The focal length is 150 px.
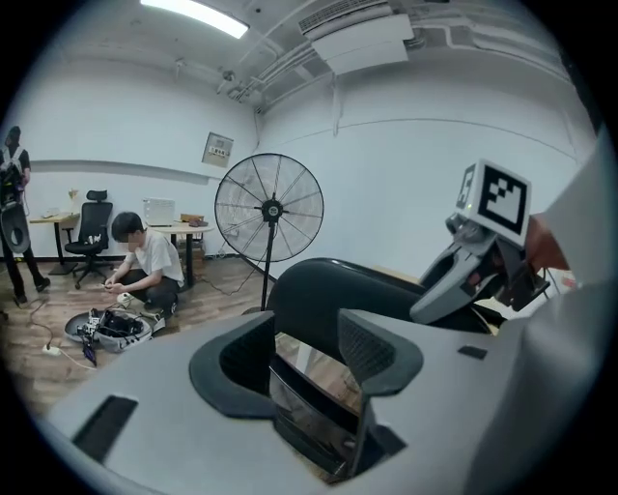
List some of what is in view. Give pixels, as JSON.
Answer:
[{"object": "seat", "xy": [307, 415]}]

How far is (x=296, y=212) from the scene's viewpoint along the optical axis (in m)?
1.087

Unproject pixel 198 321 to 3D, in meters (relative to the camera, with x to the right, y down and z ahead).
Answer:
(-0.991, 0.709, 1.053)

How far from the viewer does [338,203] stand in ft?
4.911

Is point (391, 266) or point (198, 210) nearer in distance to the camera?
point (391, 266)

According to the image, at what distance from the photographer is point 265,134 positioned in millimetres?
2398

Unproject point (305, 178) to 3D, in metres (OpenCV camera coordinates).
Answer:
(-0.012, -0.480, 1.015)

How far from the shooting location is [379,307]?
179mm

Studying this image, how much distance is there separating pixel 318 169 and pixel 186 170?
2.124 m

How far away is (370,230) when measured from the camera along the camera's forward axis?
1.294m

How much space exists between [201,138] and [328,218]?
2.524 m

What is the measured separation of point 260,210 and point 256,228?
137 mm

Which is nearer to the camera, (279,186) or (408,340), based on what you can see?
(408,340)

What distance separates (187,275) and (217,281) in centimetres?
41.9

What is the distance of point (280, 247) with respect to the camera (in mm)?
1149

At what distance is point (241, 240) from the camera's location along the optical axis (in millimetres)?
995

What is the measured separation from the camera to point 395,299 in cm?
16.9

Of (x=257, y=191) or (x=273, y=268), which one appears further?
(x=273, y=268)
